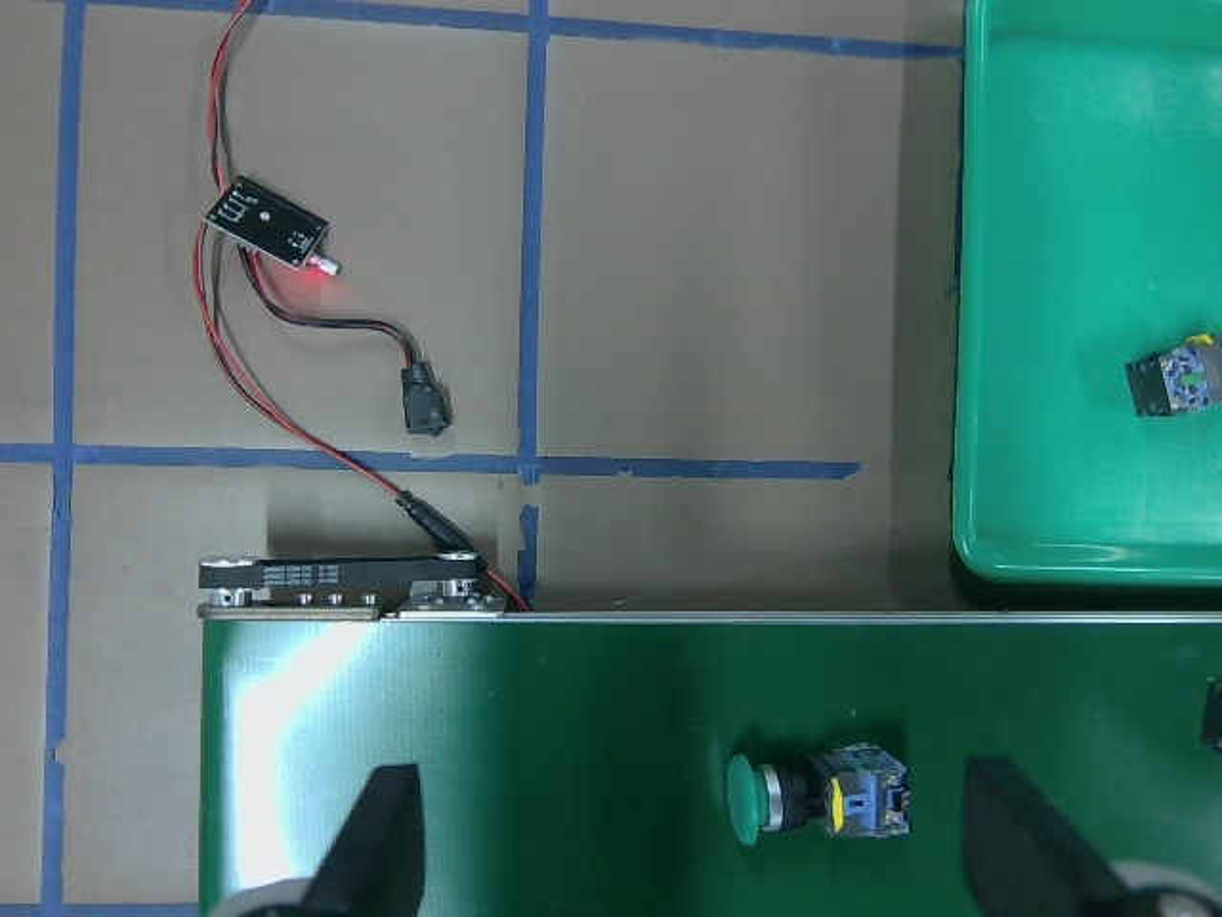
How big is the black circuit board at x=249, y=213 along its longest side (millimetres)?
~51 mm.
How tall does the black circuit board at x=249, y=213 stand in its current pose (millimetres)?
~21 mm.
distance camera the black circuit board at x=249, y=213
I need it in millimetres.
~451 mm.
